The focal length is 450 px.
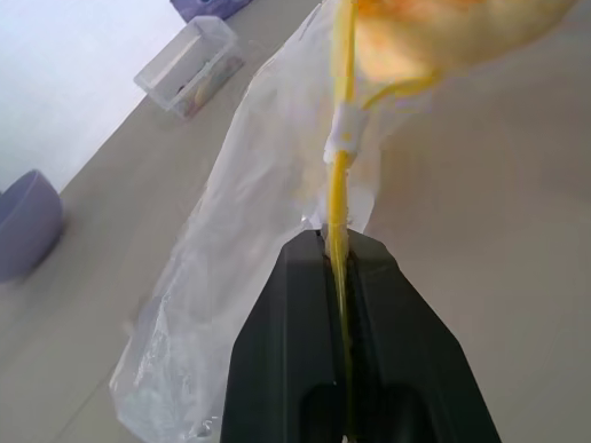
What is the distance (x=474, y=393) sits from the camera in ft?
0.202

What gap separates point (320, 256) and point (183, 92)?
40.9cm

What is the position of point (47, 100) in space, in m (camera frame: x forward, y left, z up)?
(0.772, 0.434, 0.213)

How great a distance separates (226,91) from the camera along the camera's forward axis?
0.466 meters

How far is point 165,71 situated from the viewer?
520 mm

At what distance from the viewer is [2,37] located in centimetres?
70.3

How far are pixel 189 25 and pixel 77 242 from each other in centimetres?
27.4

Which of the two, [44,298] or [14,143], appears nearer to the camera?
[44,298]

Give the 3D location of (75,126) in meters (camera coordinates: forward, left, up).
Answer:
(0.806, 0.401, 0.173)

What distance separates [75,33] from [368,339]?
2.822ft

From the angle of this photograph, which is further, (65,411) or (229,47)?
(229,47)

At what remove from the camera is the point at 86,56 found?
0.780 meters

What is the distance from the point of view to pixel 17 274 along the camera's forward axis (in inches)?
18.00

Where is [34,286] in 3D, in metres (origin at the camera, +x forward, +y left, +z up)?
(0.460, 0.268, -0.068)

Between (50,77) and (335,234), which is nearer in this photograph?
(335,234)

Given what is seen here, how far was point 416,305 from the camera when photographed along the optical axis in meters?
0.070

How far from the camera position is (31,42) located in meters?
0.725

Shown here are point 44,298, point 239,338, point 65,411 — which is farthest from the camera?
point 44,298

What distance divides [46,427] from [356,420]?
0.286 metres

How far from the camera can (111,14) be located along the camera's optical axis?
0.769 metres

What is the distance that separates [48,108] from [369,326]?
2.839ft

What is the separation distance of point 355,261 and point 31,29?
84.3cm

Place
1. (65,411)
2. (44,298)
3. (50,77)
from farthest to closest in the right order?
(50,77) → (44,298) → (65,411)
